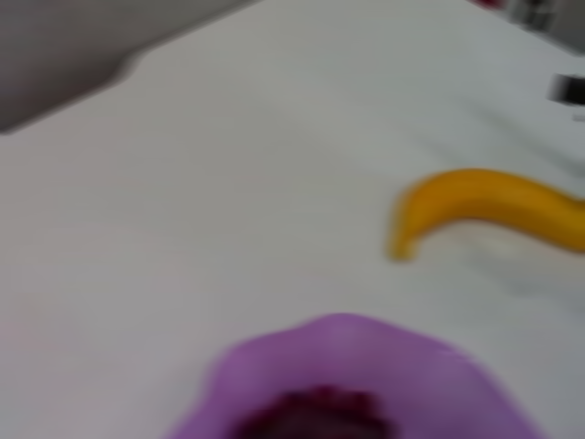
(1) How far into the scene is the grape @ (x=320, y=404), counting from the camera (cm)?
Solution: About 34.4 centimeters
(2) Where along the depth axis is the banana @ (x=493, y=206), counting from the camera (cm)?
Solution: About 44.3 centimeters
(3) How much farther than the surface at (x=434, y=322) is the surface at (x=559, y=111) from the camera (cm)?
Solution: About 16.5 centimeters
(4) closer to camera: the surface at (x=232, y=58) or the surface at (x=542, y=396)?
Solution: The surface at (x=542, y=396)
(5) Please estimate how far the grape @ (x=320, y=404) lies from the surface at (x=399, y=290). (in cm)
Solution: About 10.8 centimeters
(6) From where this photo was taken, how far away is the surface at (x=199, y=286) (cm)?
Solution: About 39.6 centimeters
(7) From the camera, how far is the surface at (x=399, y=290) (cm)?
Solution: About 40.8 centimeters
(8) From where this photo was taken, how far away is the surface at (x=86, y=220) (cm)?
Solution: About 42.5 centimeters
